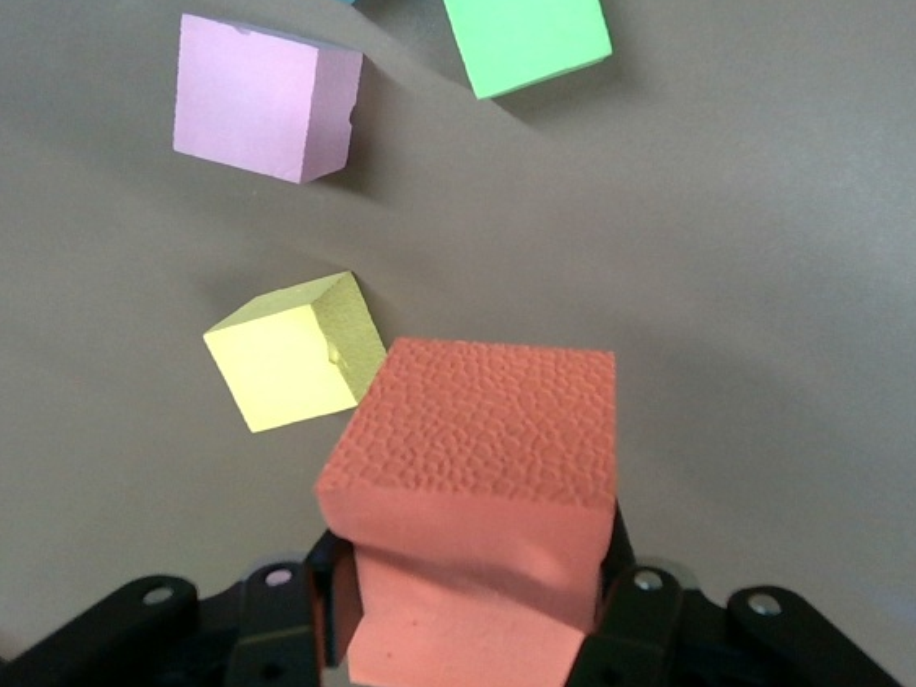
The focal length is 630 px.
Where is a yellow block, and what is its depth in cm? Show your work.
Location: (298, 350)
Endpoints: (226, 385), (373, 324)
Span in the image = √((373 − 226)² + (385 − 324)²) = 159 px
Actual span ≈ 8.3 cm
Depth = focal length × actual span ÷ span in the image = 630 × 8.3 ÷ 159 = 32.9 cm
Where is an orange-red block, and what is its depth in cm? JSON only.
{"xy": [477, 477], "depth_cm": 11.8}
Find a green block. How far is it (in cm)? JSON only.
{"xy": [518, 2], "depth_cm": 25.3}
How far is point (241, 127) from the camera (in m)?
0.28
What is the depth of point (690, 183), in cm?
32.9
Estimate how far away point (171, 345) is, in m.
0.39
